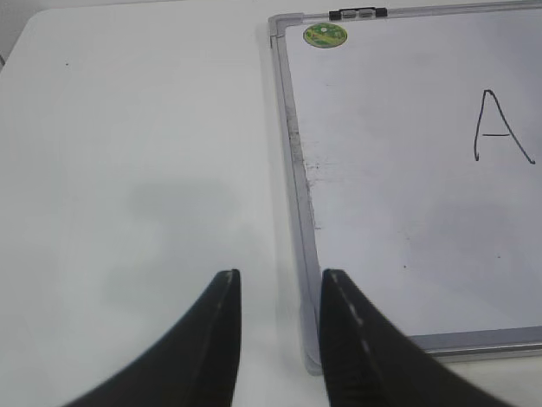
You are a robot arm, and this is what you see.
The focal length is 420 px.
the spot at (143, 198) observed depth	39.6cm
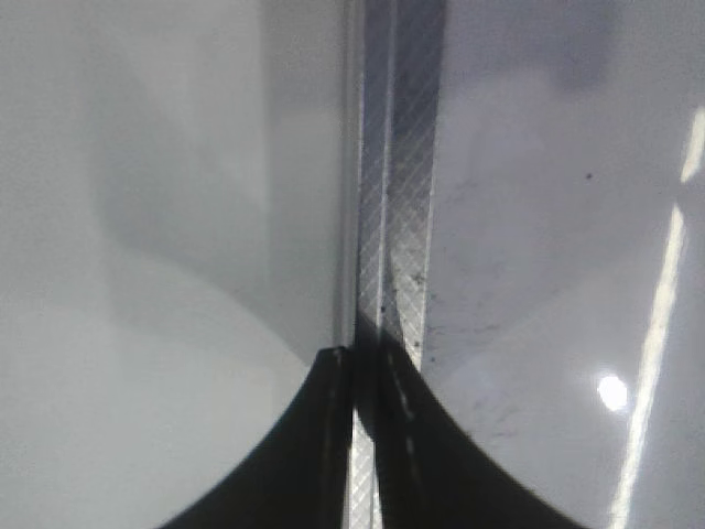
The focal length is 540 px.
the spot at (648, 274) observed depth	13.4cm
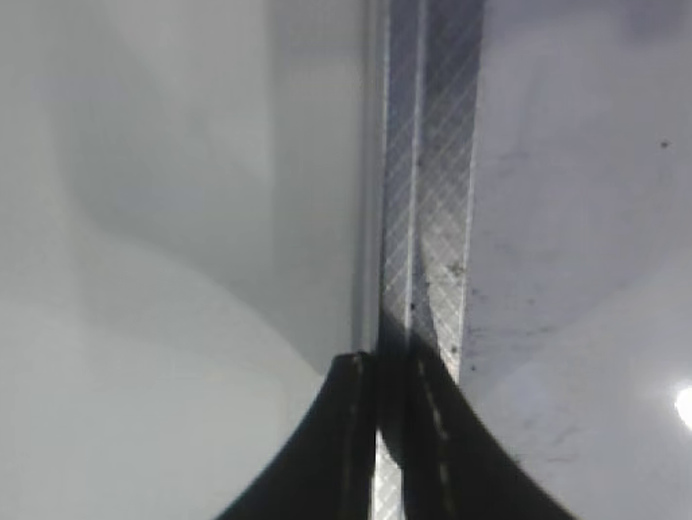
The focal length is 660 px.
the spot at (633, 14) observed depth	10.8cm
